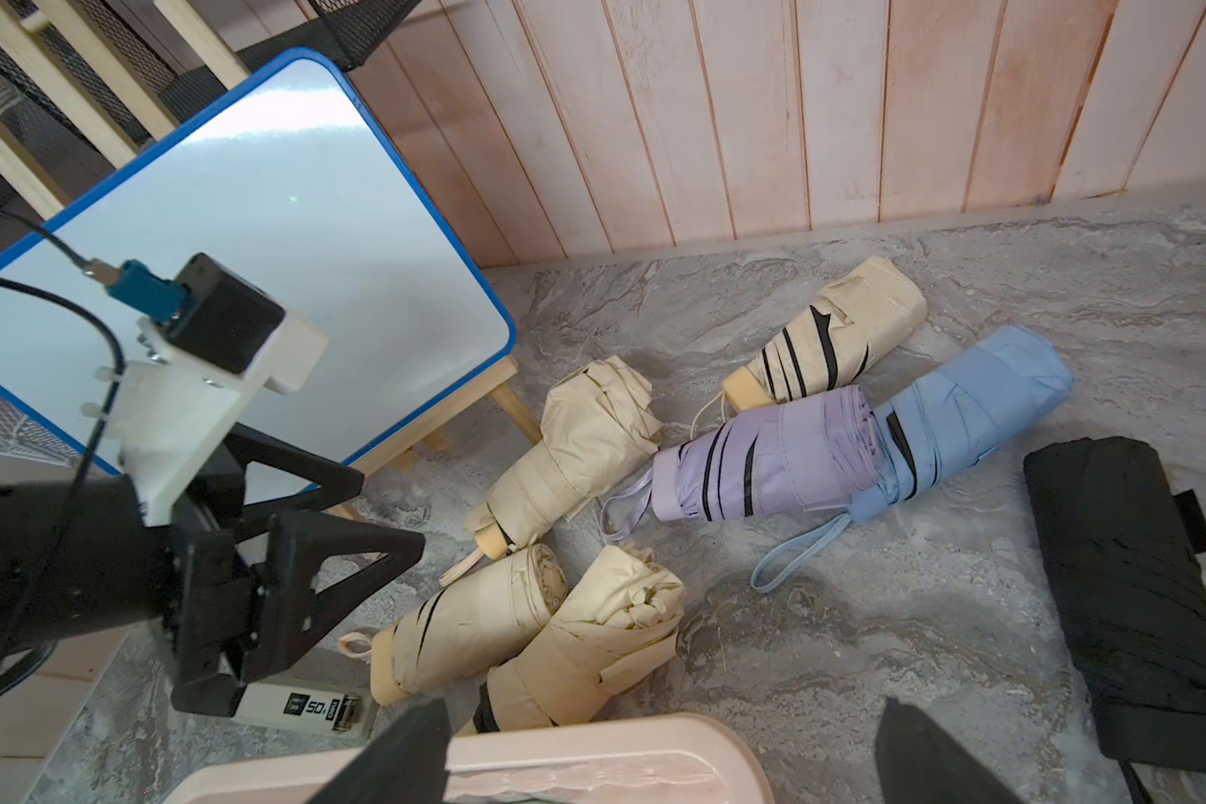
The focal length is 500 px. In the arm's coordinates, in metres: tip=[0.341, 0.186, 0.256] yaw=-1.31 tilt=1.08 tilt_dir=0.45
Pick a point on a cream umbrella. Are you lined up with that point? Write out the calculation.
Cream umbrella: pixel (608, 636)
Spot straight below the gripper: (763, 764)
Error right in the image ≈ -0.101 m
Error up in the image ≈ 0.066 m
Image right, in the arm's axes = (cos(yaw), sin(yaw)) = (cos(-1.31), sin(-1.31)) = (0.258, -0.966)
Image up, in the arm's axes = (-sin(yaw), cos(yaw)) = (0.966, 0.258)
Move = error right * image right + error up * image up = -0.101 * (0.258, -0.966) + 0.066 * (0.966, 0.258) = (0.038, 0.115) m
Goal = tip + move = (0.341, 0.186) + (0.038, 0.115) = (0.379, 0.301) m
Length of the move = sqrt(0.038^2 + 0.115^2) = 0.121 m
Lined up (within 0.02 m)? 0.121 >= 0.02, so no
